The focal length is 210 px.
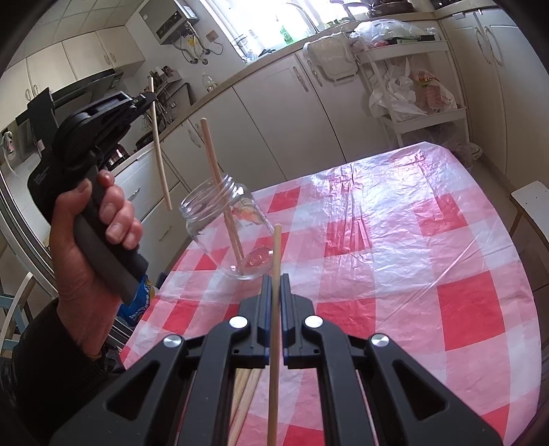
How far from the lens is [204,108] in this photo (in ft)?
3.351

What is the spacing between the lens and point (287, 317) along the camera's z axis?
84 mm

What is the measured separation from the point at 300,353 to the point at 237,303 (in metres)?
0.182

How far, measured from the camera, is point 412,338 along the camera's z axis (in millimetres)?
116

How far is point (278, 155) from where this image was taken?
113.3cm

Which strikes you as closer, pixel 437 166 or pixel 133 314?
pixel 437 166

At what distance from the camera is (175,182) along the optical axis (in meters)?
1.411

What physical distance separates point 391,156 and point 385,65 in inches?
20.90

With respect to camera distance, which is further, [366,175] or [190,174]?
[190,174]

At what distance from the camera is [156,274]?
1.172 metres

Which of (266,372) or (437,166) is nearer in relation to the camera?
(266,372)

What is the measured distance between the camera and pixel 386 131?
0.777 m

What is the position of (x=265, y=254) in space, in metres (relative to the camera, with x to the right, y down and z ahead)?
(-0.013, 0.029, 0.251)

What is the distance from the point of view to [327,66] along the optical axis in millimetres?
632

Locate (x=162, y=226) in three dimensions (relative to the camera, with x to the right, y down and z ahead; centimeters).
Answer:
(-75.7, -1.9, 126.6)

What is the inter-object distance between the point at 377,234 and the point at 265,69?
38.97 inches

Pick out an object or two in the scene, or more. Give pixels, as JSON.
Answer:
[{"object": "chopstick", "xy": [157, 146]}, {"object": "glass jar", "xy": [226, 226]}]

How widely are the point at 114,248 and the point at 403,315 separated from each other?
0.233 m
